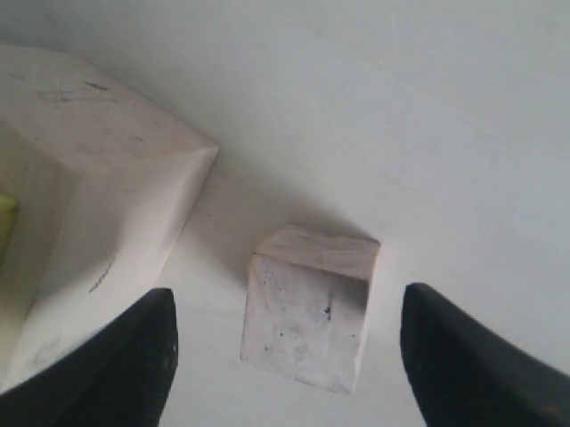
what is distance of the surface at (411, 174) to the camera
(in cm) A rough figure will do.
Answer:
16 cm, roughly.
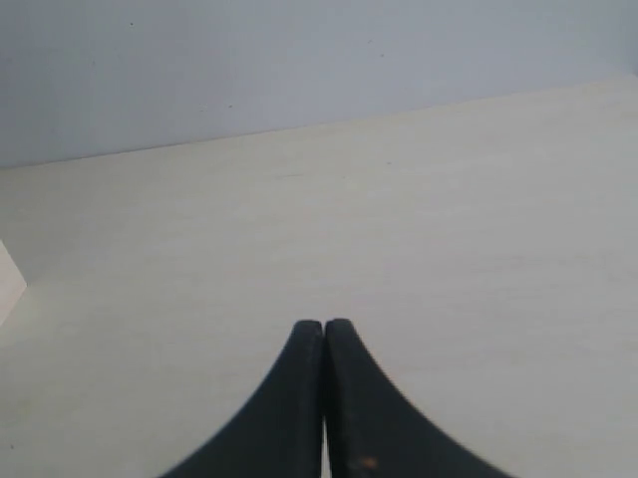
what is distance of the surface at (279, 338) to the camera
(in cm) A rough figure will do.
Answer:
37 cm, roughly.
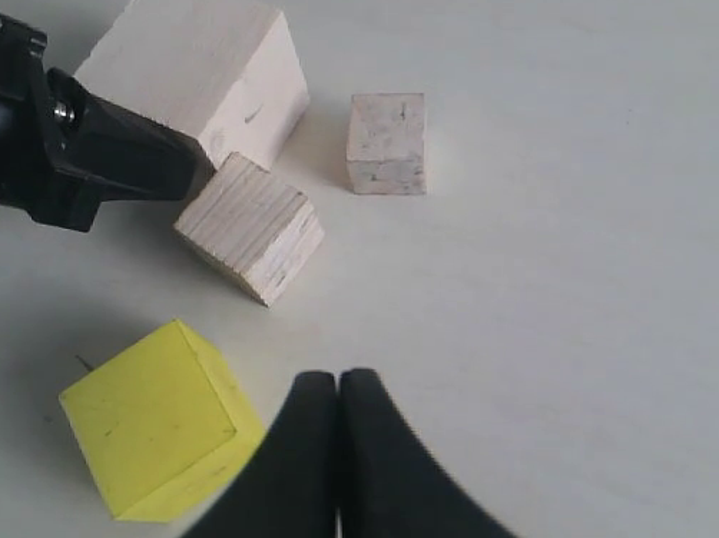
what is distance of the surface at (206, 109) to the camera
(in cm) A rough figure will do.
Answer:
32 cm, roughly.
